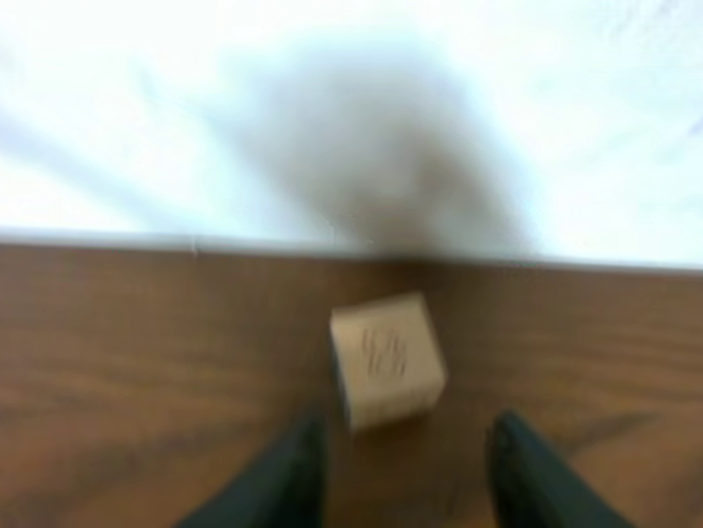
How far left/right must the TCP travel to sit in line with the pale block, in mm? Left by 4mm
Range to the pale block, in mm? 146mm
